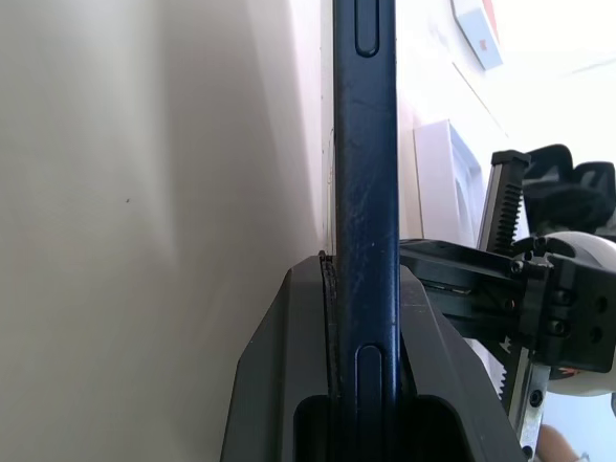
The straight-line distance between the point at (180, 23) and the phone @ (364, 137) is 9 cm.
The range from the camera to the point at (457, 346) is 7 cm.
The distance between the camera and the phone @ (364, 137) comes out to 6 cm.
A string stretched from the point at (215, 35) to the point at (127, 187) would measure 7 cm.
